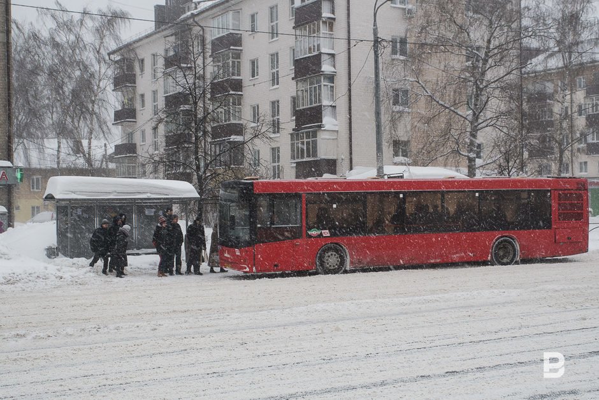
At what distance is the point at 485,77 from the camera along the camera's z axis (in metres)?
36.9

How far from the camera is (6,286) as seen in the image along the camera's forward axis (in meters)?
15.7

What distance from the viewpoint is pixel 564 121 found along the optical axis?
1686 inches

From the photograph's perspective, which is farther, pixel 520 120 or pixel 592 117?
pixel 592 117

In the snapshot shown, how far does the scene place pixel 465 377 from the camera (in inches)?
272

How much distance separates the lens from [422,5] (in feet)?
111

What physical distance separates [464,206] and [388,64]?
15788mm

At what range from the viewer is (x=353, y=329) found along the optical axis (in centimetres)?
962

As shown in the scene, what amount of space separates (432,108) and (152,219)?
52.8 ft

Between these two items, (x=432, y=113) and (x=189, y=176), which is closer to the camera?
(x=189, y=176)

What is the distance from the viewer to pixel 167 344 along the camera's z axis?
347 inches

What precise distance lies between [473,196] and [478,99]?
42.7ft

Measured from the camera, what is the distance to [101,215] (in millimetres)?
21344

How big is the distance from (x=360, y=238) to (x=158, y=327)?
379 inches

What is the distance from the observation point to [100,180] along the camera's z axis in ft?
69.7

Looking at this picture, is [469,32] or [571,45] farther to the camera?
[571,45]

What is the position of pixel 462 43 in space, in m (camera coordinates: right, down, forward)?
(7.34, -7.07, 32.47)

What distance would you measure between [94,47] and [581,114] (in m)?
34.7

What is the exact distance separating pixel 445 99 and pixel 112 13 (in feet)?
74.0

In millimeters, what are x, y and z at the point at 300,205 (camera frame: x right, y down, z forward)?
(24, 147, 18438)

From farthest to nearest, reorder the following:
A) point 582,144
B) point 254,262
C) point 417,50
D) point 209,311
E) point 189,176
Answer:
point 582,144
point 417,50
point 189,176
point 254,262
point 209,311

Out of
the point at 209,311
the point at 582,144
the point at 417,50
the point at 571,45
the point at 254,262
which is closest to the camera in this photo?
the point at 209,311

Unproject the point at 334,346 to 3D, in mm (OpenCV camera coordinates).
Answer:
(409, 1725, 8477)
